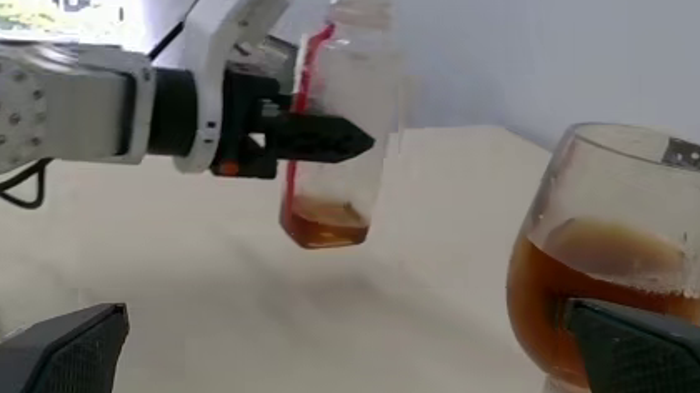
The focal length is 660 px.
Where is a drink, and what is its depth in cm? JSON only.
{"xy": [597, 260], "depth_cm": 22.7}
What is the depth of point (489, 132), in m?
0.928
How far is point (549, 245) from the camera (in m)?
0.239
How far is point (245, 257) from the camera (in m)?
0.512
